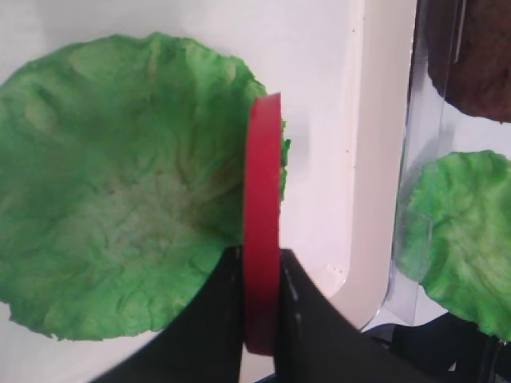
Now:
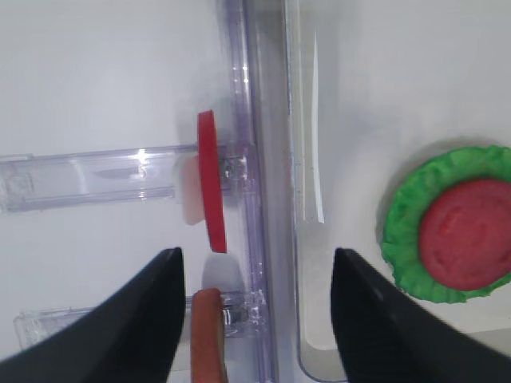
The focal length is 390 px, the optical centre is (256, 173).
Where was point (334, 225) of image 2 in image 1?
out of view
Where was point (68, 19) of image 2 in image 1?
out of view
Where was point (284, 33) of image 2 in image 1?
out of view
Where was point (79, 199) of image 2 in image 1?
out of view
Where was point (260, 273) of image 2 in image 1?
out of view
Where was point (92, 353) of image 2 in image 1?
on the gripper
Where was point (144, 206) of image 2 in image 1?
out of view
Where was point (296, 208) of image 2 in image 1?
out of view
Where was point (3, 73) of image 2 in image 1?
out of view
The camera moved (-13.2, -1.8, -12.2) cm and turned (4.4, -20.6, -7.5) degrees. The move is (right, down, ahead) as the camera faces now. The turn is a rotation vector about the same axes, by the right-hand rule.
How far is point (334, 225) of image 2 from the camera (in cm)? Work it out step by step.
Match in image 1: out of view, so can't triangulate
Estimated depth ≈ 28.7 cm
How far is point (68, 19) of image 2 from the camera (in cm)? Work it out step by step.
Match in image 1: out of view, so can't triangulate
Estimated depth ≈ 23.2 cm
